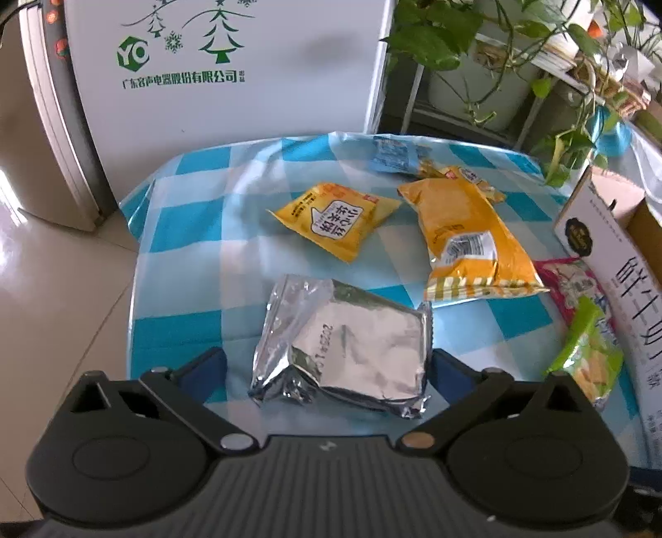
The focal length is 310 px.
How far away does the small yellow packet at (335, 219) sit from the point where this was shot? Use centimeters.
21 centimeters
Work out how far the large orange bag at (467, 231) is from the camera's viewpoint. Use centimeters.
16 centimeters
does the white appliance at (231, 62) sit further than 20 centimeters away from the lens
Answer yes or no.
yes
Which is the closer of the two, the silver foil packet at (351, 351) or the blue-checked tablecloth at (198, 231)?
the silver foil packet
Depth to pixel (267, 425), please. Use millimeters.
133 millimeters
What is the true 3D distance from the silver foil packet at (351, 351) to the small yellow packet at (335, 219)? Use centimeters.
11 centimeters
